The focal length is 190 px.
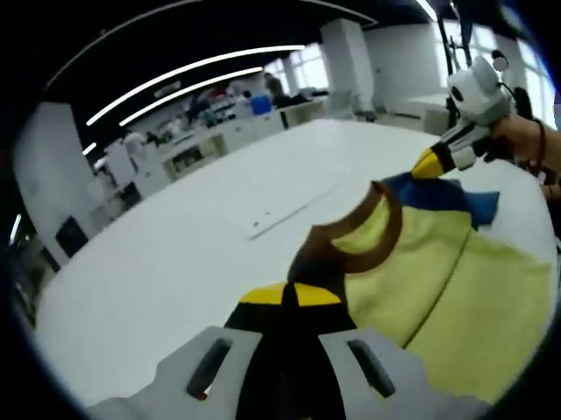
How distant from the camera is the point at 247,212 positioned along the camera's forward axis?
37.9 centimetres

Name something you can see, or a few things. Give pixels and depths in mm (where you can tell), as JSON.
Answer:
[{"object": "yellow shirt", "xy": [438, 280]}, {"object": "white table", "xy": [184, 245], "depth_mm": 335}]

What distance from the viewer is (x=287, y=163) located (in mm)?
548

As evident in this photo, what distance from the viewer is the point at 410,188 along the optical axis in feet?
0.69

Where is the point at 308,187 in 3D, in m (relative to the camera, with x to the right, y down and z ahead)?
(0.045, -0.039, 0.402)

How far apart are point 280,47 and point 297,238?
234.13 inches

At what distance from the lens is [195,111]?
4765mm

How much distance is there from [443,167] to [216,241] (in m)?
0.38

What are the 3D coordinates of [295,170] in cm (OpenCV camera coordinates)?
(2.3, -9.6, 49.4)

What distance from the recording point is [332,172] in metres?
0.43

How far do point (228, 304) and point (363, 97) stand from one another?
14.273 feet

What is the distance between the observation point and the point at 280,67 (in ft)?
16.12

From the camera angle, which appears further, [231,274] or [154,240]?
[154,240]

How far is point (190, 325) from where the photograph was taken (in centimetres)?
18.7

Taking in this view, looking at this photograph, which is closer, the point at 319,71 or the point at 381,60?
the point at 381,60

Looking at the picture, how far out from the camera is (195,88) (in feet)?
15.04

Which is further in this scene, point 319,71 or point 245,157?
point 319,71

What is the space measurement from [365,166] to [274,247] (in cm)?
30.2
